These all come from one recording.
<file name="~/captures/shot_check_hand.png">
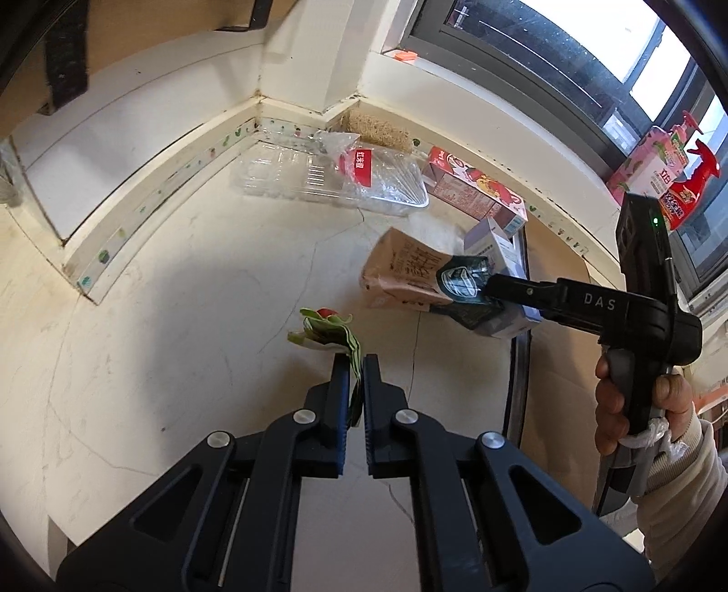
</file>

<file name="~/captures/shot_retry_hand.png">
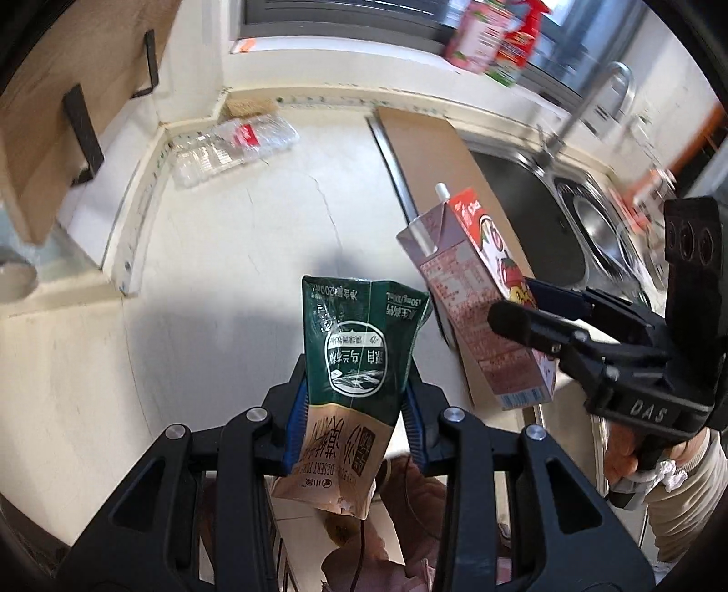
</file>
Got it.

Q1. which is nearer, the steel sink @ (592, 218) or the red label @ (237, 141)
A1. the red label

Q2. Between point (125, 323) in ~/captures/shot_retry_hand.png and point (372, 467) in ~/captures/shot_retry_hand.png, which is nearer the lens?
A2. point (372, 467) in ~/captures/shot_retry_hand.png

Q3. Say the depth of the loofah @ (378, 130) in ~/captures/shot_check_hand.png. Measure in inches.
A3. 10.9 inches

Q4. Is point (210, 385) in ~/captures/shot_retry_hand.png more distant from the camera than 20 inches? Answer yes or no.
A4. no

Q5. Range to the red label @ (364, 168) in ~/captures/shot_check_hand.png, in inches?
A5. 9.5 inches

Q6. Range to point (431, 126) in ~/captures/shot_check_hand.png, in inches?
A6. 12.8 inches

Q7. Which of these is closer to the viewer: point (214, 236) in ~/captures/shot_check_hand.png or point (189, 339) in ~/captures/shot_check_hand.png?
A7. point (189, 339) in ~/captures/shot_check_hand.png

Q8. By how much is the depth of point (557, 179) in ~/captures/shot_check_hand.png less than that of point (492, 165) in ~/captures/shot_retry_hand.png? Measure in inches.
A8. 7.7 inches

